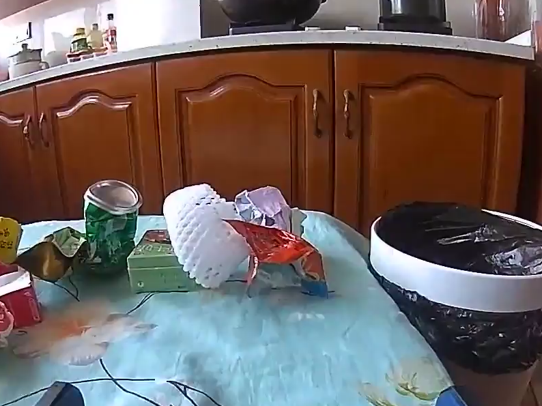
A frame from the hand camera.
The object referred to as the green can is roughly 88 mm long.
The green carton lies at roughly 335 mm from the camera.
In this image, the depth of the green can is roughly 350 mm.
